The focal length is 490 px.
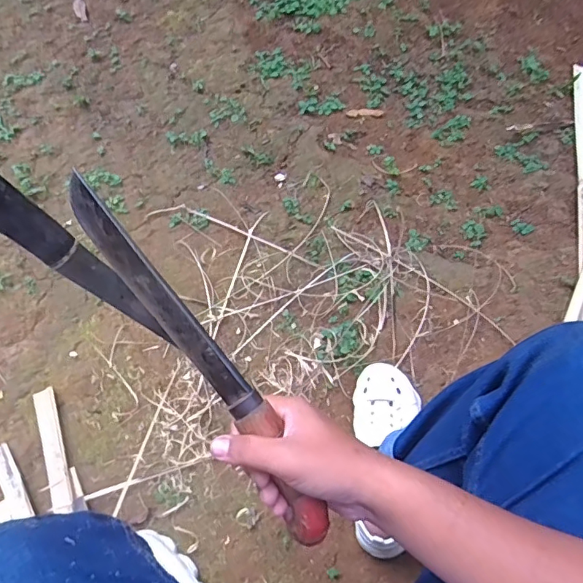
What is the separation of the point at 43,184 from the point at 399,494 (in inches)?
41.95

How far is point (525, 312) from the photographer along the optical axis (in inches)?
33.32

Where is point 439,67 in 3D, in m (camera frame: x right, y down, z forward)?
(0.363, -0.548, 1.195)

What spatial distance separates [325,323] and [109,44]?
3.237 ft

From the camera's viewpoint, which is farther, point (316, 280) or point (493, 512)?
point (316, 280)

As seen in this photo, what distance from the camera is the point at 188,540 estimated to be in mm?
764

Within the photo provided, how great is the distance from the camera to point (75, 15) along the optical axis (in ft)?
4.462

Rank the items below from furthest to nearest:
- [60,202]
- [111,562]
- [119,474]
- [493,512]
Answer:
[60,202] → [119,474] → [111,562] → [493,512]

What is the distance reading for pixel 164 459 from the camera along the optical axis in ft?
2.683

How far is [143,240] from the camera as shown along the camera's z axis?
103.3 cm

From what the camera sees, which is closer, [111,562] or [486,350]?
[111,562]

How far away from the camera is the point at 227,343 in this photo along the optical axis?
90.6 cm

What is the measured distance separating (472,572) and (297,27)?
130.9 centimetres

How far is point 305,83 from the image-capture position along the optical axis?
1.192 metres

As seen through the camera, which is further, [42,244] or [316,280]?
[316,280]

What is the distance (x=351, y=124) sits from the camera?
113.5 centimetres

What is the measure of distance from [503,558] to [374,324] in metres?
0.576

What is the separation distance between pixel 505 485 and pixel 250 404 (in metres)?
0.226

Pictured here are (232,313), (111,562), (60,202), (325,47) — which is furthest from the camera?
(325,47)

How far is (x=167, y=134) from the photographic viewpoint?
3.746ft

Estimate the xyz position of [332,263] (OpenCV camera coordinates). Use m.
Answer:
(0.079, -0.054, 0.946)

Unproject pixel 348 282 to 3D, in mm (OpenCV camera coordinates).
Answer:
(109, -17, 930)

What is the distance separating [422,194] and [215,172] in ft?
1.496
